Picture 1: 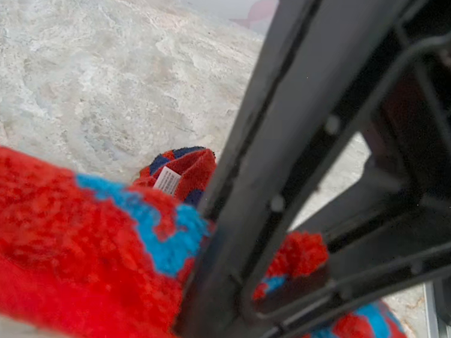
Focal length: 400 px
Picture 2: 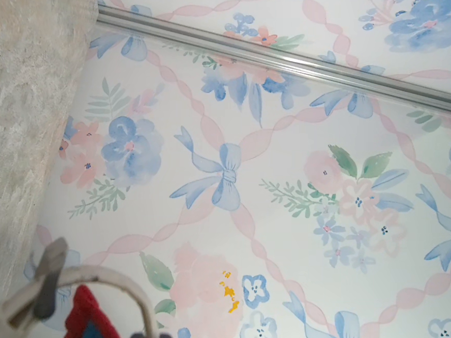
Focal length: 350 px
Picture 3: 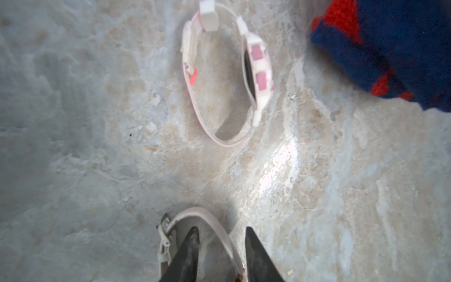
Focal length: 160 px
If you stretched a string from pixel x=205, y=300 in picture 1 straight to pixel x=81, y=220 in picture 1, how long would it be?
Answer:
1.0 inches
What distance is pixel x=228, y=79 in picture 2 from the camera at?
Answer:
32.5 inches
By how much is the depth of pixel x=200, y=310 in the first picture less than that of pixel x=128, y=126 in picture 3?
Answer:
0.9 inches
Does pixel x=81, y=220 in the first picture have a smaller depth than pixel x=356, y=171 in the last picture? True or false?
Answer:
true
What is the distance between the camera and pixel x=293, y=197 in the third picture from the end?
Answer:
2.7 inches
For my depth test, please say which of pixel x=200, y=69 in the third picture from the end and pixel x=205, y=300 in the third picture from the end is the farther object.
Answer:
pixel x=200, y=69 in the third picture from the end
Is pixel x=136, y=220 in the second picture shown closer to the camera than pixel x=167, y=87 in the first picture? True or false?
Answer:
false
